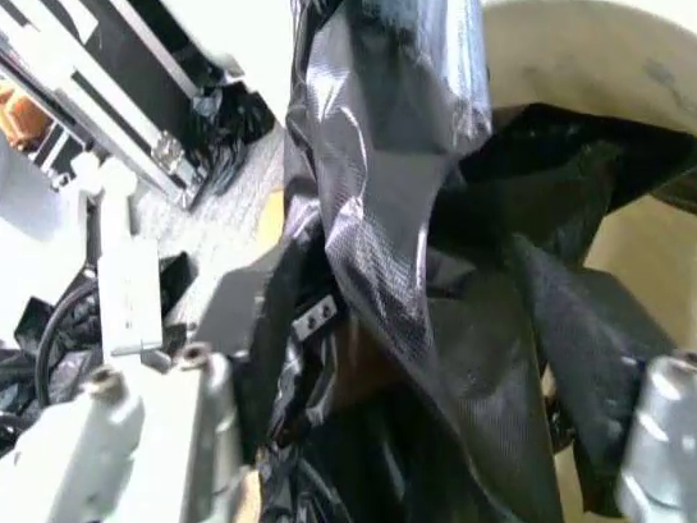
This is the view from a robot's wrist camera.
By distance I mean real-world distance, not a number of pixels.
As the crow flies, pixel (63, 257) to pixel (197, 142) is 27.0 inches.
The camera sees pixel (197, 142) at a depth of 49.5 inches.
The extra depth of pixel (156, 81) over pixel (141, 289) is 37.4 inches.
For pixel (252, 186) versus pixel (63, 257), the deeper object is pixel (63, 257).
